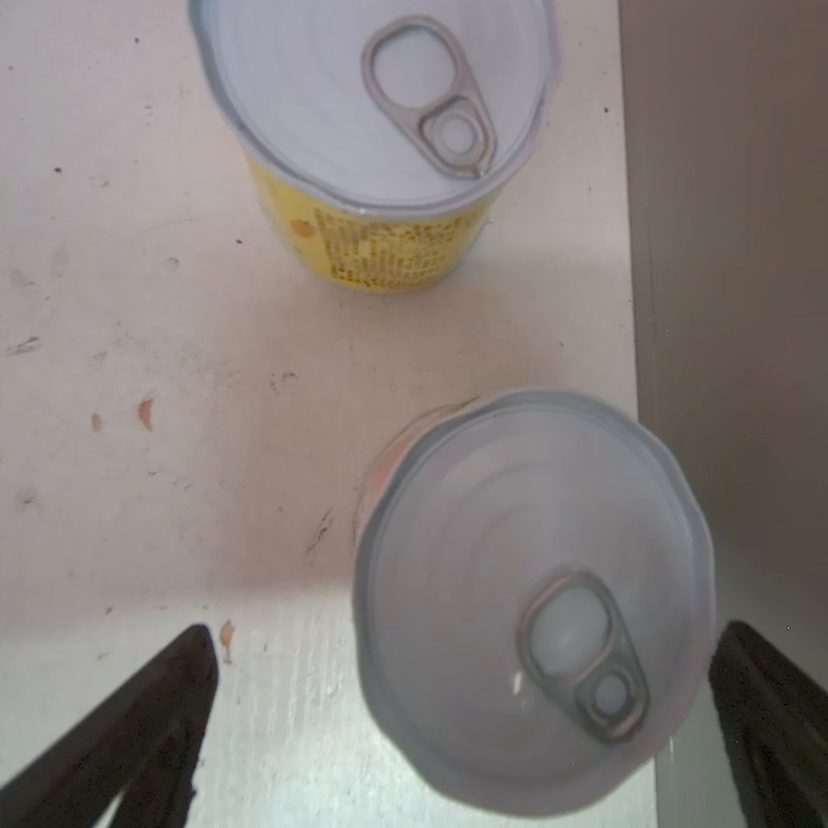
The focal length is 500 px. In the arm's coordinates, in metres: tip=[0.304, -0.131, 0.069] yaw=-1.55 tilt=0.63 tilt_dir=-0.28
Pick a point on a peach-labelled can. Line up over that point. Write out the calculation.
Peach-labelled can: pixel (532, 598)
Going straight down, the gripper lands at: (457, 661)
Gap right in the image: about 0.015 m
Gap up in the image: about 0.010 m
Image right, in the arm's axes = (cos(yaw), sin(yaw)) = (cos(-1.55), sin(-1.55)) = (0.021, -1.000)
Image up, in the arm's axes = (-sin(yaw), cos(yaw)) = (1.000, 0.021)
Move = gap right * image right + gap up * image up = 0.015 * (0.021, -1.000) + 0.010 * (1.000, 0.021) = (0.010, -0.015) m
New position = tip + move = (0.304, -0.131) + (0.010, -0.015) = (0.314, -0.146) m
Length of the move = sqrt(0.010^2 + (-0.015)^2) = 0.018 m
Lined up before the move (within 0.02 m)? 0.018 < 0.02, so yes
